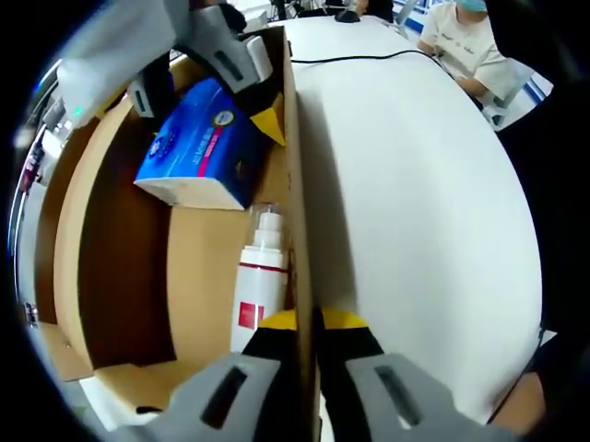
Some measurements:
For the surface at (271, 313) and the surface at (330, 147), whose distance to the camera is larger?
The surface at (330, 147)
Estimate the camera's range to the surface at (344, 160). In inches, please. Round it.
6in
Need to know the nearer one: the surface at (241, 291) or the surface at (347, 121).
The surface at (241, 291)
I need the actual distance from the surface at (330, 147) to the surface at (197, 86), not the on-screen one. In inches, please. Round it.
6in
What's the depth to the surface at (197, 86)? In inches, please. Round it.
5in
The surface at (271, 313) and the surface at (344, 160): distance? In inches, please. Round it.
5in
